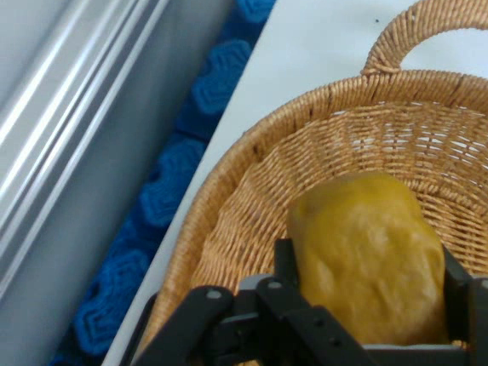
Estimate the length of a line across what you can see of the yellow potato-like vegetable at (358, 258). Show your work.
Actual span ≈ 4.3 cm
Endpoints: (297, 261), (443, 256)
Span in pixels = √((443 - 297)² + (261 - 256)²) = 146 px
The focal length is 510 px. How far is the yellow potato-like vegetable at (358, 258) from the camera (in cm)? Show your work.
Distance from the camera = focal length · actual span / span in pixels = 510 · 4.3 / 146 = 15.0 cm
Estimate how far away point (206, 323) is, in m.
0.121
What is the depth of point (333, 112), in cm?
32.5
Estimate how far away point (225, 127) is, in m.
0.412
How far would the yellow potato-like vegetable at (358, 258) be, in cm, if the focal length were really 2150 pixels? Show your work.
Distance from the camera = focal length · actual span / span in pixels = 2150 · 4.3 / 146 = 63.3 cm
